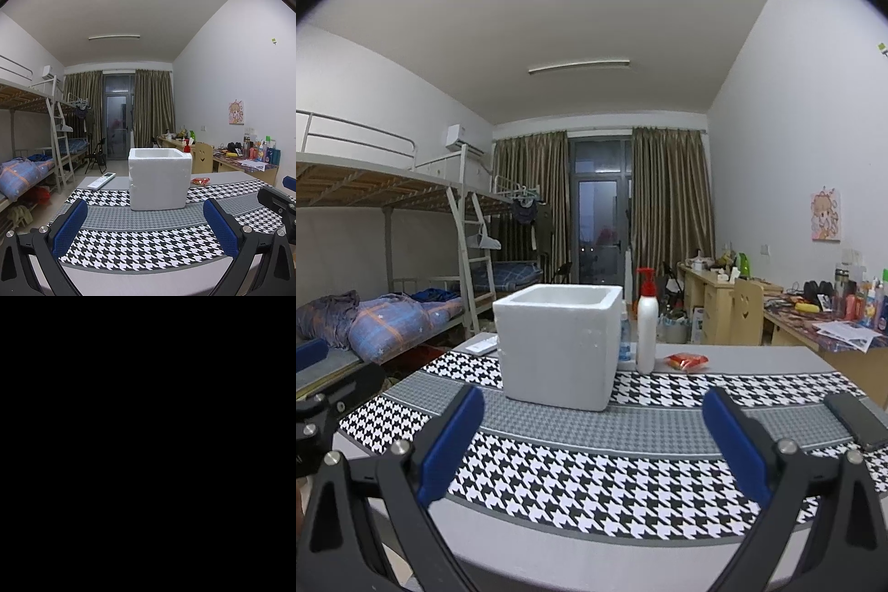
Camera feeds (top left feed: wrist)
Measure the width of the foam box at (159, 180) from the image.
Close to 175 mm.
